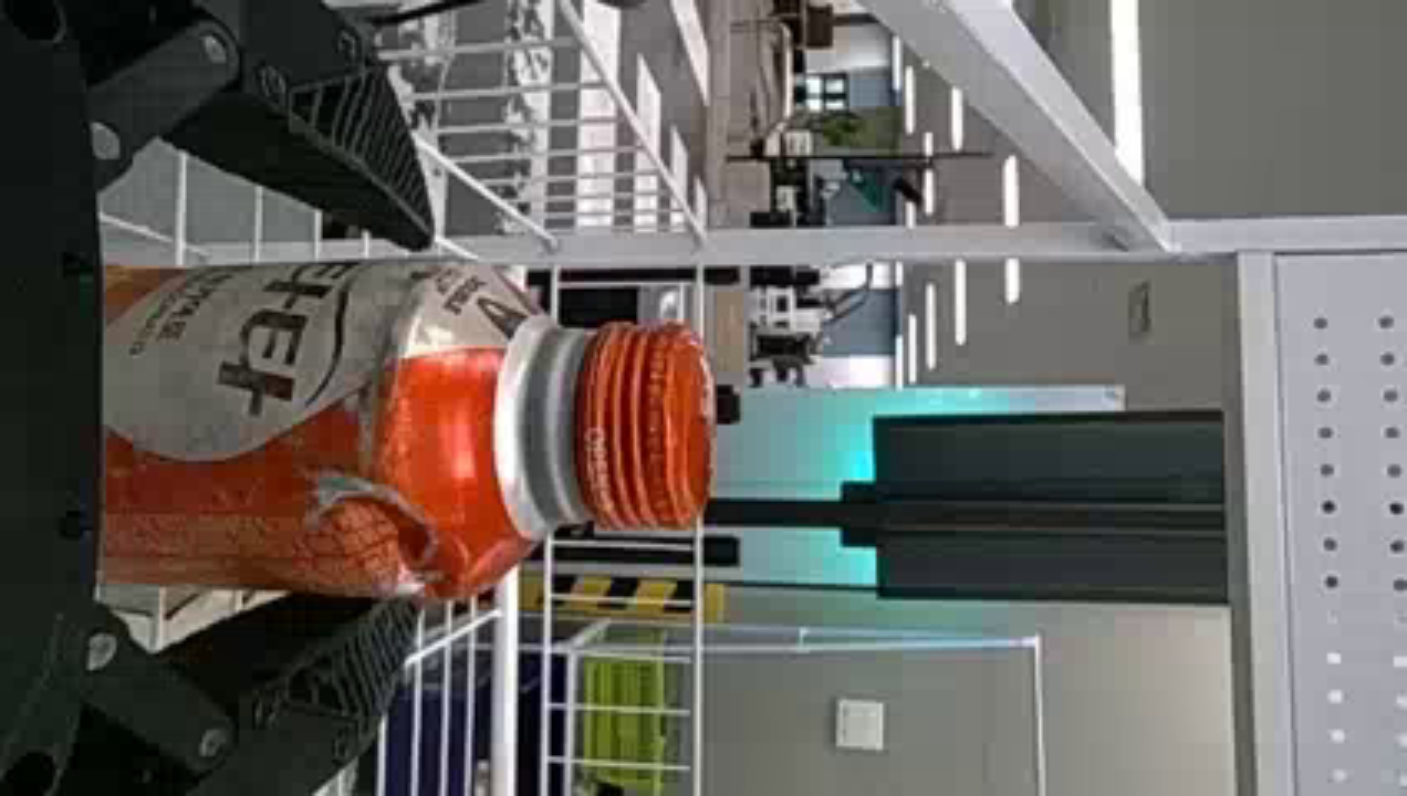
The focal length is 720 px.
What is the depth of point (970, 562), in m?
1.23
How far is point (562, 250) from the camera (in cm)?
36.7
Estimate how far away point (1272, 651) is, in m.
0.30
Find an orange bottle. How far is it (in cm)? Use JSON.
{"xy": [370, 422], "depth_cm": 11.0}
